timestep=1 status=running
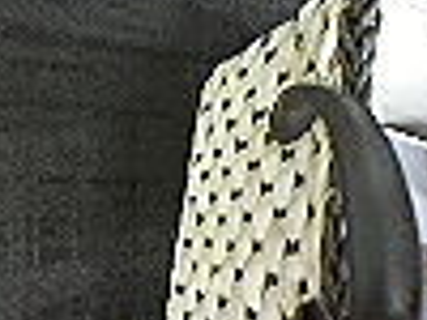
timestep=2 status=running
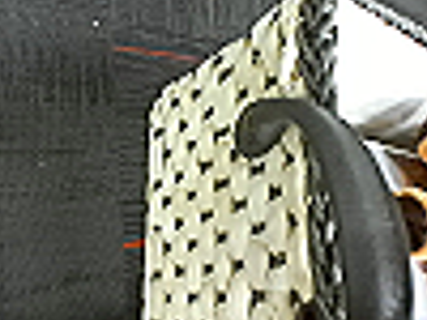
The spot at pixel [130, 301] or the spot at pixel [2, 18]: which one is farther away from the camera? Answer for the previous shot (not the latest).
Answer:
the spot at pixel [130, 301]
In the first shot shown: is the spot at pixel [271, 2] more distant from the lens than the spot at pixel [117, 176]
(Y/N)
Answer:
Y
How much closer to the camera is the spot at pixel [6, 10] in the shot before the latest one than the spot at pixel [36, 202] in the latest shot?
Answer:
9.4 inches
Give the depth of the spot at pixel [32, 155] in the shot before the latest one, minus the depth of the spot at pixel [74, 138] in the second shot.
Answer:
-10.6 inches
